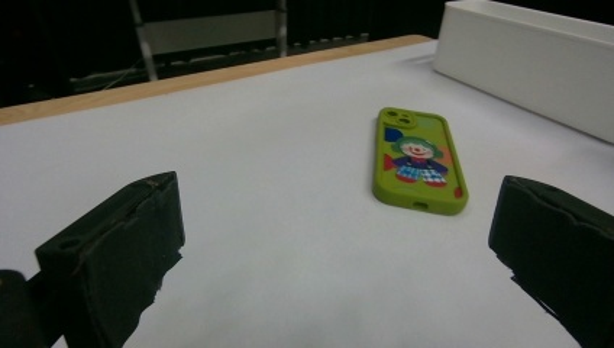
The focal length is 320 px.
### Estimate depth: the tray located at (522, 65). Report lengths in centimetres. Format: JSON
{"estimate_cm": 38.3}

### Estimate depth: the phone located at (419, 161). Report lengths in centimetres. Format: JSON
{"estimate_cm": 28.6}

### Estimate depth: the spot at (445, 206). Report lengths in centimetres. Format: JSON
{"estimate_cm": 24.7}

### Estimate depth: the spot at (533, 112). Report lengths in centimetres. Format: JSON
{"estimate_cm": 39.8}

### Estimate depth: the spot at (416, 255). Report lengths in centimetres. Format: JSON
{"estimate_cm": 21.7}

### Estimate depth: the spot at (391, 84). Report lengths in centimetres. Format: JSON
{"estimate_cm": 44.6}

